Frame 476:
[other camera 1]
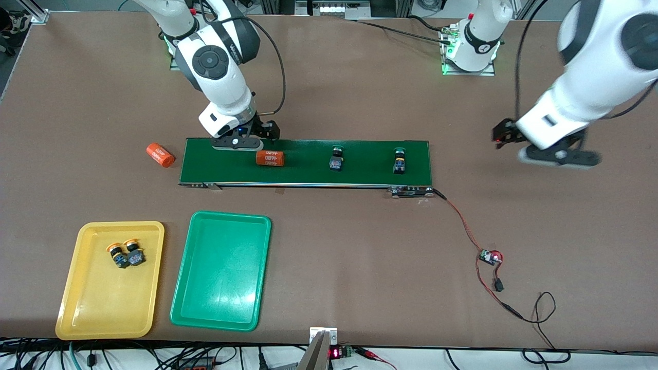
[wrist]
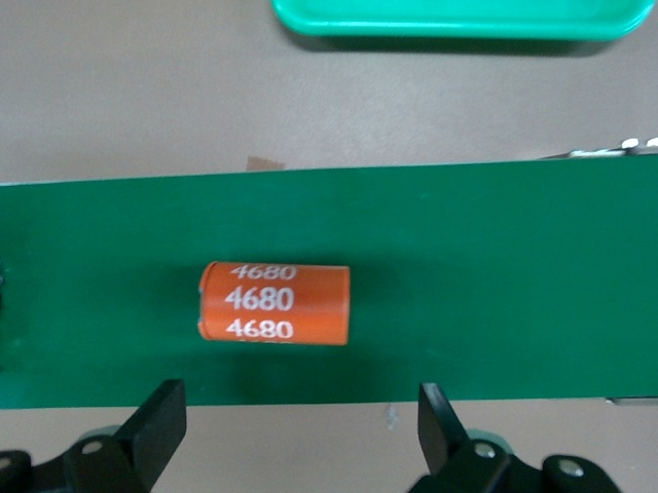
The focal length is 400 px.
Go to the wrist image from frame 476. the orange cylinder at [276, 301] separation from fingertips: 0.046 metres
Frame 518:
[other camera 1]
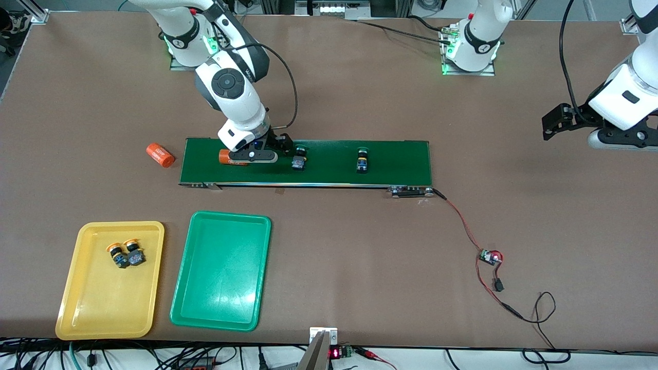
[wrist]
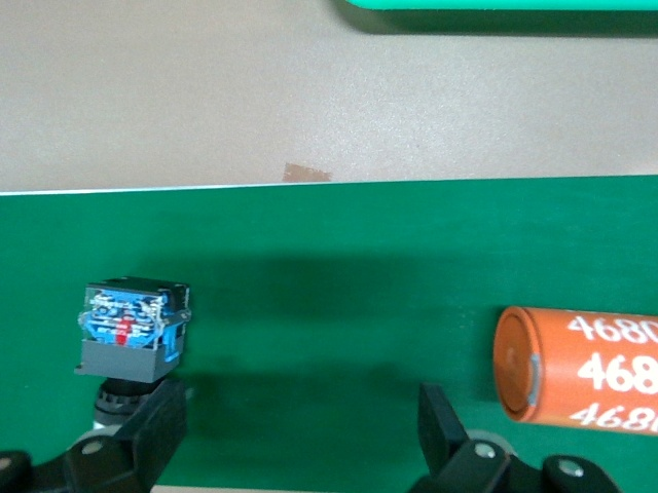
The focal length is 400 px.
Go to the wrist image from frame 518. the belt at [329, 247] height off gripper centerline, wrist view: up 0.058 metres
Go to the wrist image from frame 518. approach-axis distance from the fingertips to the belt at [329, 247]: 0.021 metres
